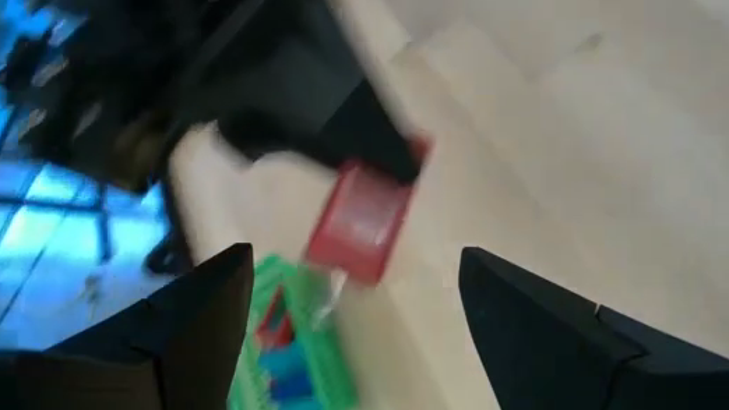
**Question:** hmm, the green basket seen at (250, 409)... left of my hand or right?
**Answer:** left

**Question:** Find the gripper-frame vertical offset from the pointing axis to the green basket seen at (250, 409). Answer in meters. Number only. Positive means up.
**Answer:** -0.282

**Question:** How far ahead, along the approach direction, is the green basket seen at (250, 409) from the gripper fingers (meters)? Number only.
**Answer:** 0.225

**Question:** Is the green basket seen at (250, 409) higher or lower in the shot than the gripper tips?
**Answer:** lower

